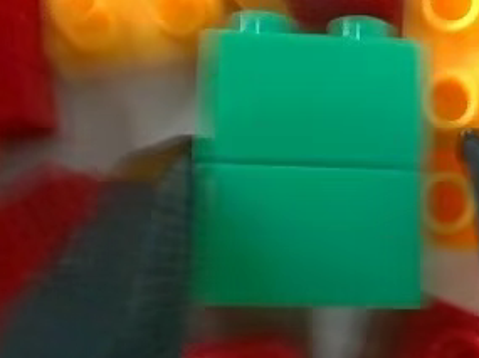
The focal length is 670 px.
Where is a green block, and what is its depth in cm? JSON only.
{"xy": [288, 236], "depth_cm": 9.2}
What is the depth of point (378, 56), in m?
0.093
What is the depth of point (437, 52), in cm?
10.6
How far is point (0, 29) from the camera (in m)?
0.106
